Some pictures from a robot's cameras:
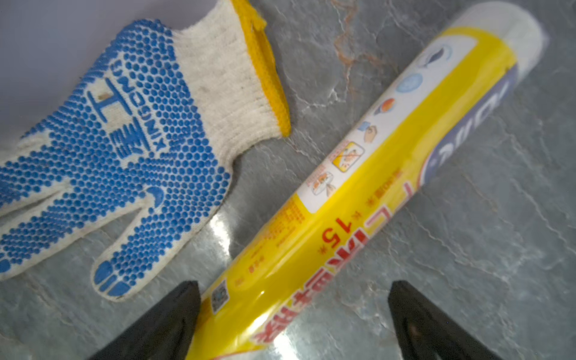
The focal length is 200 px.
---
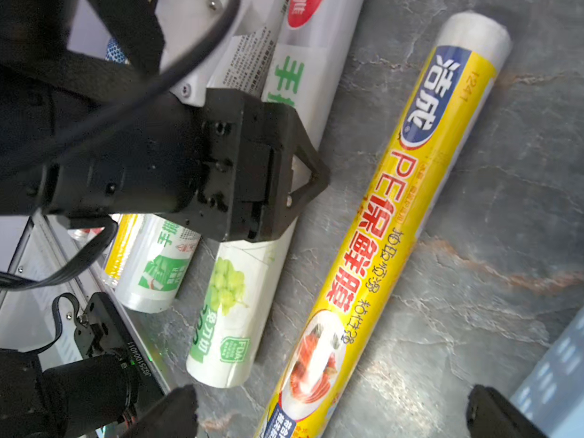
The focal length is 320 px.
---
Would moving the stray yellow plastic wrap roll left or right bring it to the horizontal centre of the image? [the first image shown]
left
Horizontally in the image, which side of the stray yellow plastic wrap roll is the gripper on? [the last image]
left
